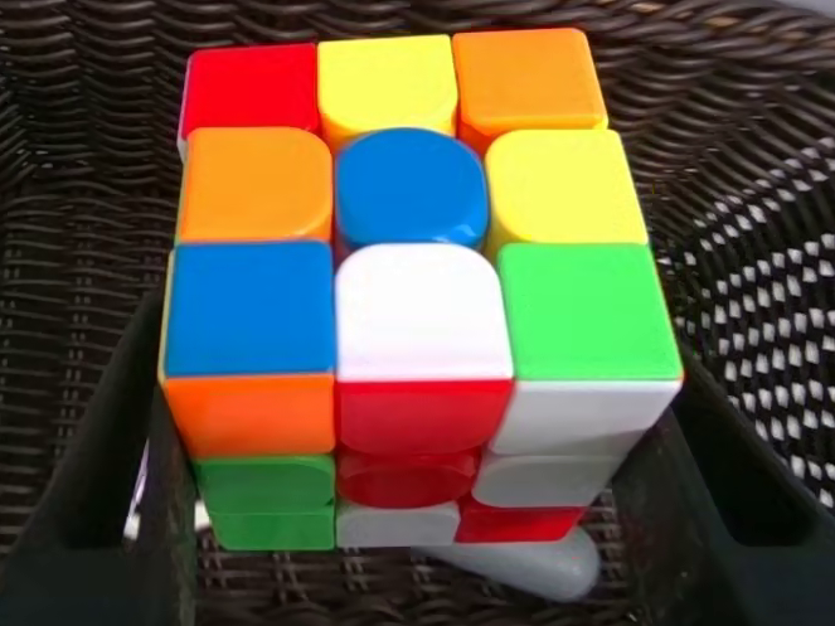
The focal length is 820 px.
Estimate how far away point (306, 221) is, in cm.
10.0
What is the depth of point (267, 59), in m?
0.11
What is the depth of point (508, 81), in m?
0.11
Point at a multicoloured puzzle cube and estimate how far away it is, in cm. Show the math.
Location: (422, 367)
Endpoints: (167, 302), (657, 280)
Span in pixels = √((657 - 167)² + (302 - 280)²) = 490 px
Actual span ≈ 5.8 cm
Depth = focal length · actual span / span in pixels = 820 · 5.8 / 490 = 9.7 cm
